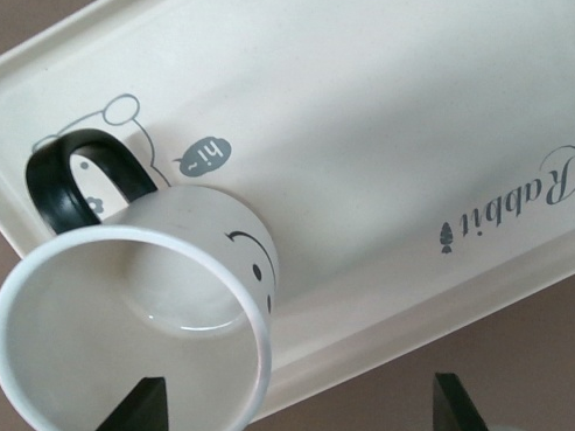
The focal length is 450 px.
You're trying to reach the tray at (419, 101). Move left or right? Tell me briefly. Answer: It's right for the tray.
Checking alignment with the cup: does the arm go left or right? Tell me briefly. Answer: I'm going with left.
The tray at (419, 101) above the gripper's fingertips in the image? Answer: Yes.
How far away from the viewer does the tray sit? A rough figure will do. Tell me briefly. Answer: About 9in from the camera.
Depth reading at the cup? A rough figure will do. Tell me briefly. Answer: 9in from the camera.
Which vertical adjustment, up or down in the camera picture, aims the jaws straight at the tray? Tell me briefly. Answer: Direction: up.
